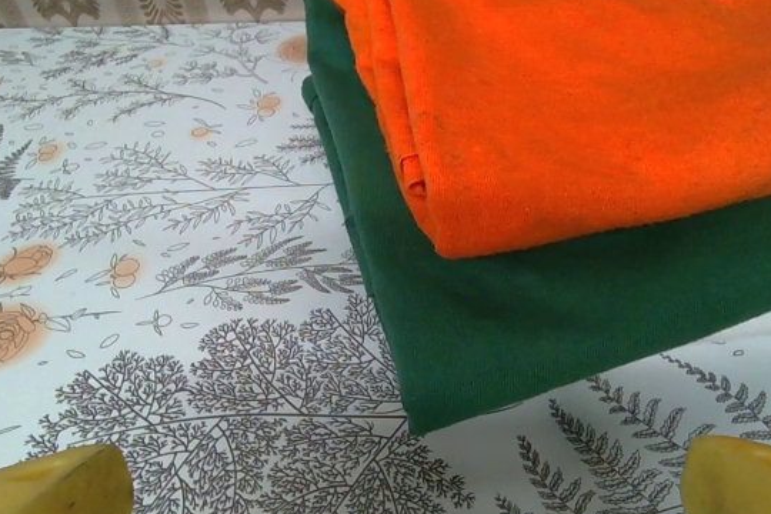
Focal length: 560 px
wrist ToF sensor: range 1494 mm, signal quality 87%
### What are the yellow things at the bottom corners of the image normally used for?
They look like gripper fingers, which are used for grasping and holding objects.

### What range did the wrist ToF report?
1494 mm

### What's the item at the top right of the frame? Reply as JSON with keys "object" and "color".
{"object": "folded cloth", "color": "orange"}

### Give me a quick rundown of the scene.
Two folded pieces of fabric are stacked on a white surface printed with grey plants and a few peach-coloured flowers. A strip of beige patterned material runs along the top left edge, and yellow tips show at both bottom corners.

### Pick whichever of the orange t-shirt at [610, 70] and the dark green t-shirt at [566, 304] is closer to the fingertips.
the dark green t-shirt

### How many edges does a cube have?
A cube has 12 edges.

